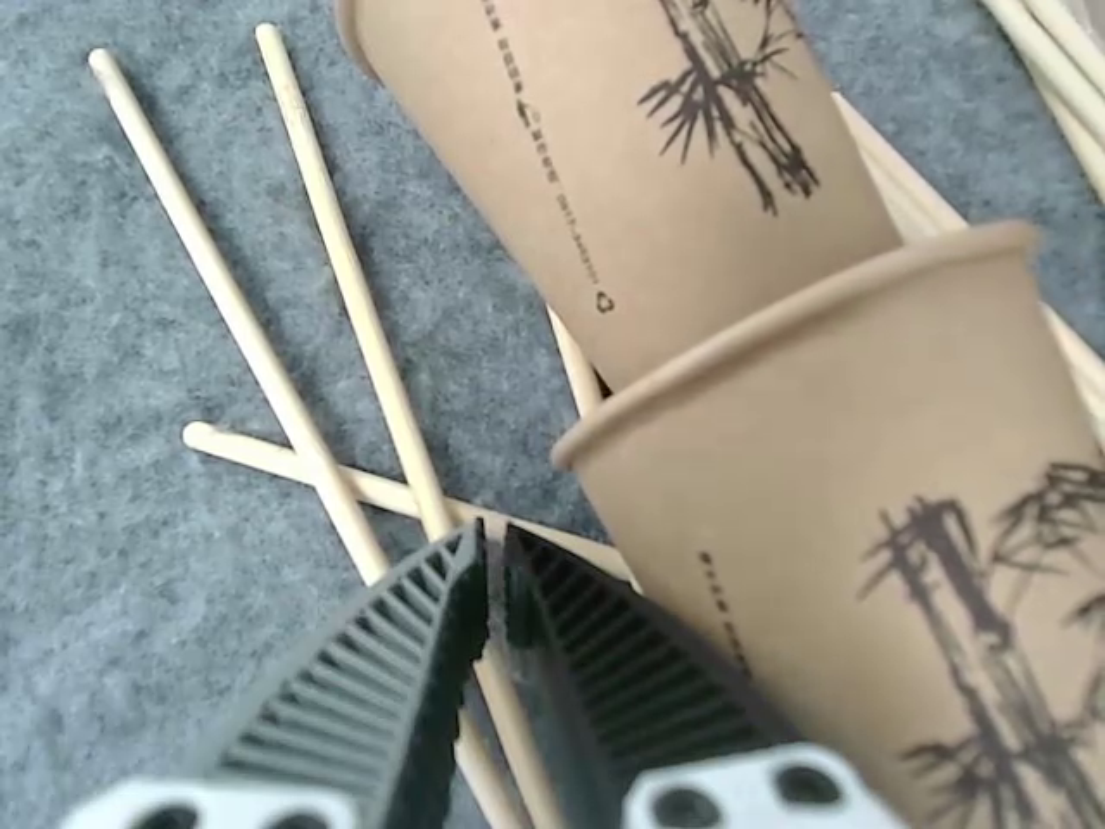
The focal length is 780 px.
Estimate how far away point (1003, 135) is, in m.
0.175
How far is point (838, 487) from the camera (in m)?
0.085
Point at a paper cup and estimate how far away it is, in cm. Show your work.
Pixel: (653, 151)
Edges: (472, 199), (796, 33)
Size in pixels = √((796 - 472)² + (199 - 33)²) = 364 px
True size ≈ 5.6 cm
Distance = focal length · true size / size in pixels = 780 · 5.6 / 364 = 12.0 cm
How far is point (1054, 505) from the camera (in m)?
0.083
